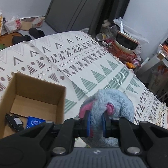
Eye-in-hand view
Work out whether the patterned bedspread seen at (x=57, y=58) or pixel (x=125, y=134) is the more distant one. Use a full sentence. Between pixel (x=125, y=134) and the patterned bedspread seen at (x=57, y=58), the one that lies farther from the camera is the patterned bedspread seen at (x=57, y=58).
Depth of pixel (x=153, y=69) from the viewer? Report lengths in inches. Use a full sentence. The estimated depth of pixel (x=153, y=69) from the camera is 39 in.
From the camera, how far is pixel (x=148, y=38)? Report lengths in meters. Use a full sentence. Relative to the camera, pixel (x=148, y=38) sits at a depth of 0.97 m.
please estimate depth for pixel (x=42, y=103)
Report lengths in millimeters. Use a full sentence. The estimated depth of pixel (x=42, y=103) from the camera is 376 mm.
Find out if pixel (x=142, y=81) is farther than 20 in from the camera Yes.
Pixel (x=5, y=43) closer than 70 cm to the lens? No.
